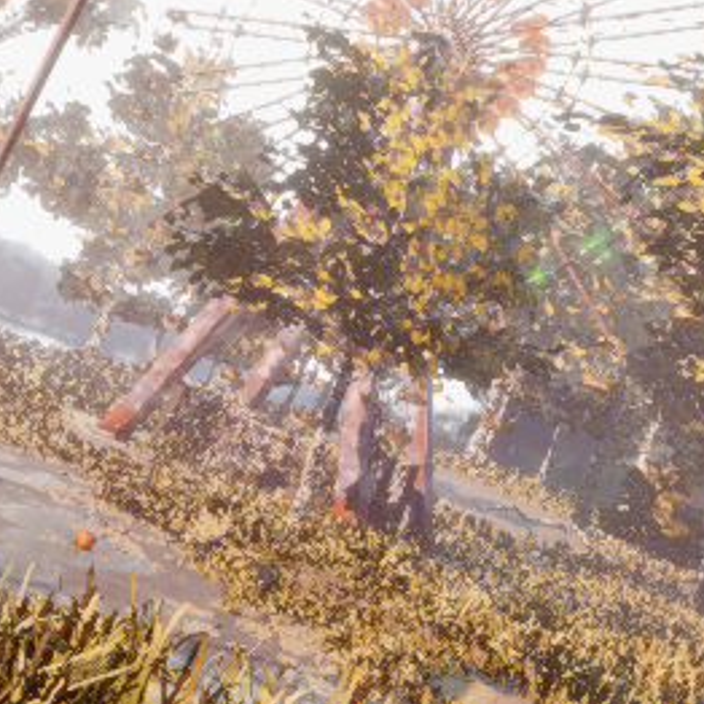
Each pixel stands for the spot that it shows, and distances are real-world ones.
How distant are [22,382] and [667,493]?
38425mm

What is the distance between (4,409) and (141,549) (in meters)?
15.8

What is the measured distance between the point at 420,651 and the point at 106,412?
120 feet

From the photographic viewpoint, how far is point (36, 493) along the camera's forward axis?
95.6 ft

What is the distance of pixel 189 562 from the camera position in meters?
26.9

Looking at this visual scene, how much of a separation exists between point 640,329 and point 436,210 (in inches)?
1614

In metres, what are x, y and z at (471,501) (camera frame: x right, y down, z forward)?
(10.16, 11.97, 71.48)

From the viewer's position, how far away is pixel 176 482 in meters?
37.8

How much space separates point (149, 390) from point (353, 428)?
40.4 feet

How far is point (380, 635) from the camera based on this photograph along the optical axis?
22.8 metres

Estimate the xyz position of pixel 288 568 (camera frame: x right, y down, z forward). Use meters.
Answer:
(-1.74, 6.40, 27.19)

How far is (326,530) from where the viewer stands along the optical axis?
30.7 meters

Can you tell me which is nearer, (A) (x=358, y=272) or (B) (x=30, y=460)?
(A) (x=358, y=272)

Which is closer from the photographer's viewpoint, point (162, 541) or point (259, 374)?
point (162, 541)

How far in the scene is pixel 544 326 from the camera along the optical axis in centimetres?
6985

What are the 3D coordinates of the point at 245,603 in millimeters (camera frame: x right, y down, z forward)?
(-2688, 6621, 24423)

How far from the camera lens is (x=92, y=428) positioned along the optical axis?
47.4 m

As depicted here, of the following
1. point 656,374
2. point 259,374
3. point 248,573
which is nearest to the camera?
point 248,573

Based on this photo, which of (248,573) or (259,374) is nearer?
(248,573)

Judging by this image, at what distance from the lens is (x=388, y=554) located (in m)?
31.2

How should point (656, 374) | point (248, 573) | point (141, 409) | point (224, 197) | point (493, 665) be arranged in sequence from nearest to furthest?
point (493, 665), point (248, 573), point (224, 197), point (141, 409), point (656, 374)

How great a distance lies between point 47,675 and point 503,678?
11.7 m

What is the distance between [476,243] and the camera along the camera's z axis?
3098cm
